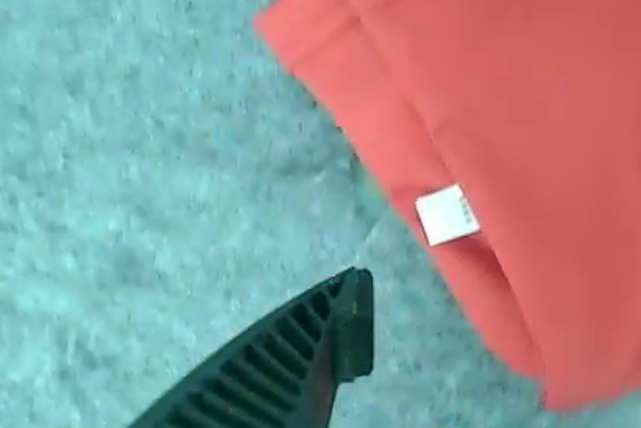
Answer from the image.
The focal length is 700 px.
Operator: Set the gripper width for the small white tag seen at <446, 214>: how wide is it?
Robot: That'd be about 1.5 centimeters.
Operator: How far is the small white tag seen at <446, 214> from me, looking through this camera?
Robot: Roughly 20.9 centimeters.
